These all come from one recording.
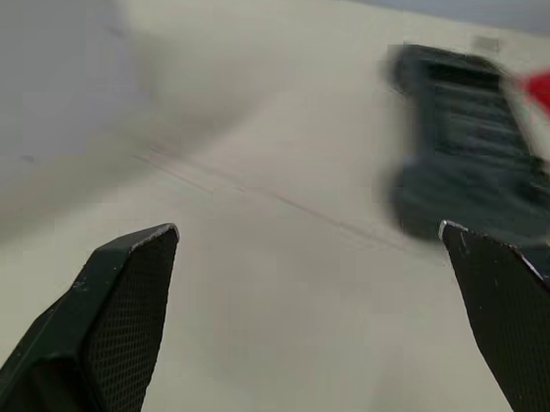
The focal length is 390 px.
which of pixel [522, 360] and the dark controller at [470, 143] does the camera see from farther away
It would be the dark controller at [470, 143].
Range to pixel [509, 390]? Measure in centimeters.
Approximately 7.3 cm.
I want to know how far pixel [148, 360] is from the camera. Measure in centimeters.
Somewhere near 7.7 cm.
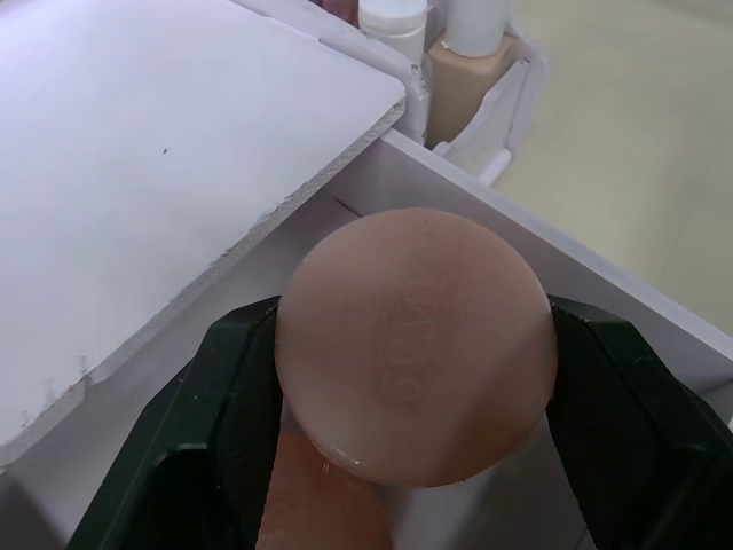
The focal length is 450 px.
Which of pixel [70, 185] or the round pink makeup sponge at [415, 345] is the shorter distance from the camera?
The round pink makeup sponge at [415, 345] is the nearer one.
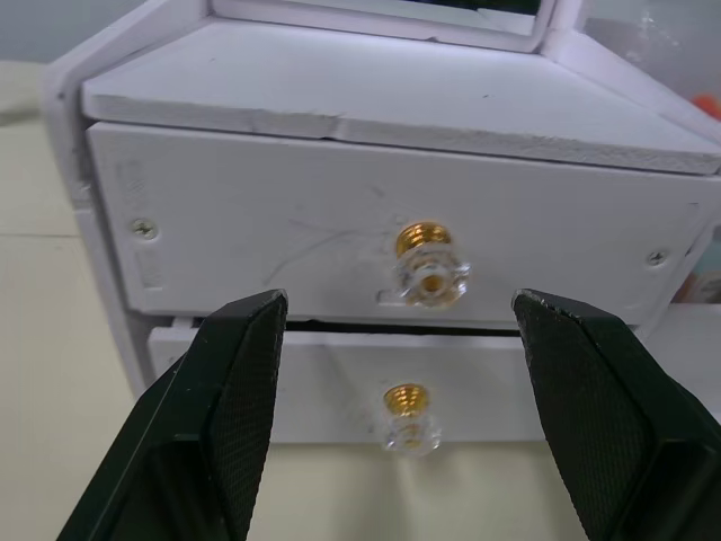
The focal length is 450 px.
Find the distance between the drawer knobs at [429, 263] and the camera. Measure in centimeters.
10.4 cm, roughly.
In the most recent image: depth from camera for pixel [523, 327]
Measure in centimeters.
Somewhere near 9.4 cm.
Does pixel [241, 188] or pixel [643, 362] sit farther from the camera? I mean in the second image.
That's pixel [241, 188].
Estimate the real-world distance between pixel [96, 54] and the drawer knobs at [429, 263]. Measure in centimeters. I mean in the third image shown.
Approximately 8.9 cm.
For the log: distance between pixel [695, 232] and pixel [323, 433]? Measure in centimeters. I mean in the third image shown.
approx 12.8 cm
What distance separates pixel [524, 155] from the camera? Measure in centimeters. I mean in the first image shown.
That's 21.0 cm.
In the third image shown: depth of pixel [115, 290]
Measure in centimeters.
Estimated at 11.6 cm.
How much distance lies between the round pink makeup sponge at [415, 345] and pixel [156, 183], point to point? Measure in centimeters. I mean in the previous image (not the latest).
They're about 6.6 cm apart.
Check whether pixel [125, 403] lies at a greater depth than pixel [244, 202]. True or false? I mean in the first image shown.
False.
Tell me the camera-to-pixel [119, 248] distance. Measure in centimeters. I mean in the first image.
7.3 cm.
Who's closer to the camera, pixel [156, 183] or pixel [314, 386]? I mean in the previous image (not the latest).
Should be pixel [314, 386].
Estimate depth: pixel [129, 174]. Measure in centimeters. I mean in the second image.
9.9 cm from the camera.
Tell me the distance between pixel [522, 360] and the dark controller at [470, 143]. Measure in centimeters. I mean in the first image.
Straight line: 17.2 cm.
